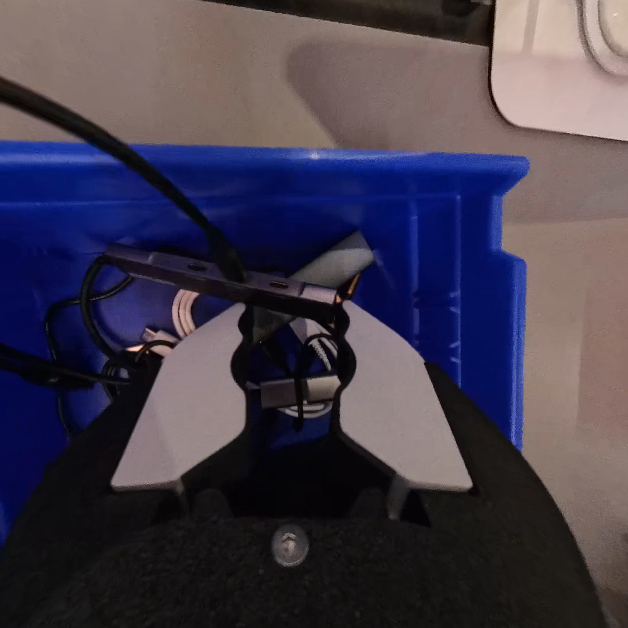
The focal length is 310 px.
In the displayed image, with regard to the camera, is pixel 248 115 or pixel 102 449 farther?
pixel 248 115

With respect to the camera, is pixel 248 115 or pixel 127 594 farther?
pixel 248 115

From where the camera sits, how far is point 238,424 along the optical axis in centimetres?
7.1

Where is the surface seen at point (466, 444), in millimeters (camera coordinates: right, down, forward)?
(34, 29, 70)

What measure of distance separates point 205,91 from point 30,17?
8.1 cm

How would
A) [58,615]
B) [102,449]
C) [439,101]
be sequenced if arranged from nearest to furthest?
[58,615], [102,449], [439,101]

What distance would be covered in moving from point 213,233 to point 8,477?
134 mm

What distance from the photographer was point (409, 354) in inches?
3.80

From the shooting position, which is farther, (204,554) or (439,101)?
(439,101)

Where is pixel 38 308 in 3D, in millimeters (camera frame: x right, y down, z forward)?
(-139, -2, 147)

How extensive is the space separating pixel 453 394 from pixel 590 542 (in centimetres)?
39.6

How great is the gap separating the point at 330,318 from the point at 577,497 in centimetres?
35.0

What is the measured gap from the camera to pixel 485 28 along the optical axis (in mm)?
226

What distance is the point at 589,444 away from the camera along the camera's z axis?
30.3cm

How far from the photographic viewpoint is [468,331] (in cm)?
13.7

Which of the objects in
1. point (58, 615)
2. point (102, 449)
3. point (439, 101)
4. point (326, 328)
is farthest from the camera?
point (439, 101)

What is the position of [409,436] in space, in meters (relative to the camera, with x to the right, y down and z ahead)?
(0.021, 0.028, 0.071)

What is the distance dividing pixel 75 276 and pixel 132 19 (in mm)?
134

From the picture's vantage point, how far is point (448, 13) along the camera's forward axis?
0.217 meters

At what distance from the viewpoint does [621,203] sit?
0.935ft

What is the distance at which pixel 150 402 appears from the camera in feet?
0.247

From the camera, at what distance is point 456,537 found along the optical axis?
0.053 m
